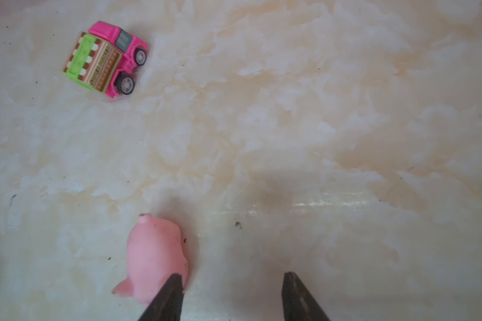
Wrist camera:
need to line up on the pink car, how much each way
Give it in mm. left: 77 mm, up: 82 mm
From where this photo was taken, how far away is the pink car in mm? 138 mm
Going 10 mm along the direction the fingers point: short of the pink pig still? yep
